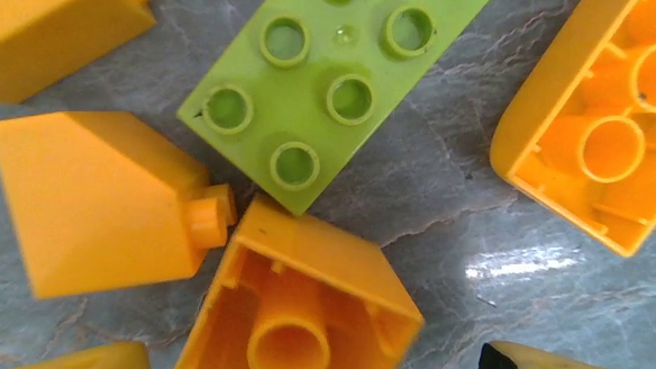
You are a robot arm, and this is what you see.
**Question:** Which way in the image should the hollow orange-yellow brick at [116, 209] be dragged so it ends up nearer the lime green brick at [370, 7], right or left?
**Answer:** Right

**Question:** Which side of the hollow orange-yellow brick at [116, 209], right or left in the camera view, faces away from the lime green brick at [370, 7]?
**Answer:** Left

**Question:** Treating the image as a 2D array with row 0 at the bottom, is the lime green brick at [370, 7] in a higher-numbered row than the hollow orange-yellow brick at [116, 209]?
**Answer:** Yes

